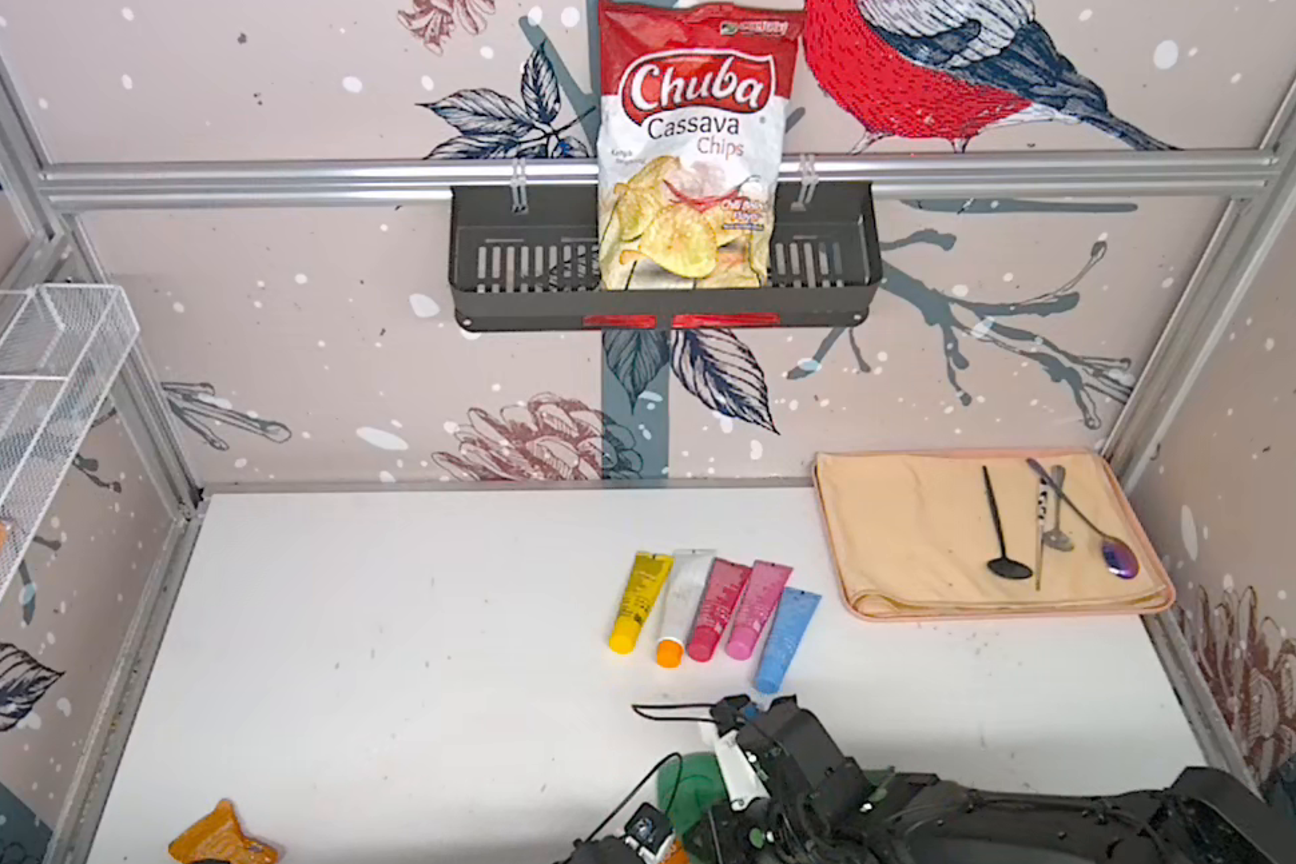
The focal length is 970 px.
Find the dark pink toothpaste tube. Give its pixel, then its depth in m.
(726, 580), 1.124 m
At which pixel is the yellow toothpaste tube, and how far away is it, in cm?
(648, 576), 112.7 cm
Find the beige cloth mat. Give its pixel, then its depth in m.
(915, 533), 1.196 m
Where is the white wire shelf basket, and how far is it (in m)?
(44, 367), 0.914 m
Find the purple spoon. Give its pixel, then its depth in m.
(1121, 562), 1.148 m
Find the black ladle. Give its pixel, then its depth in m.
(1005, 566), 1.135 m
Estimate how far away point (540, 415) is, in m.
1.220
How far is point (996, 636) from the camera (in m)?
1.090
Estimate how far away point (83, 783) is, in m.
1.033
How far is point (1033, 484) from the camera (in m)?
1.227
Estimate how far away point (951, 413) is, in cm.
122.5
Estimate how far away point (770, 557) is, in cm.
115.7
